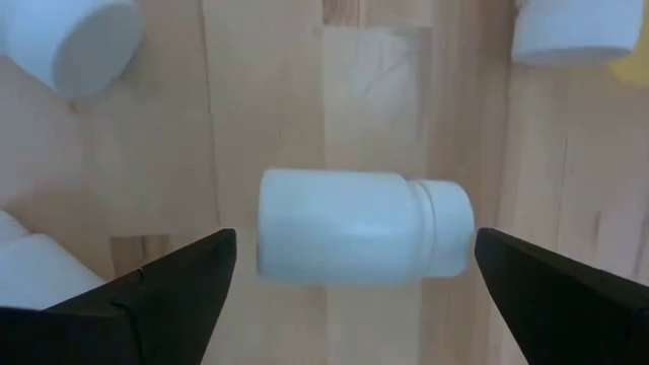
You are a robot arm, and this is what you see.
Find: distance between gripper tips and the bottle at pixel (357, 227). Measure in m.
Looks like 0.011 m.
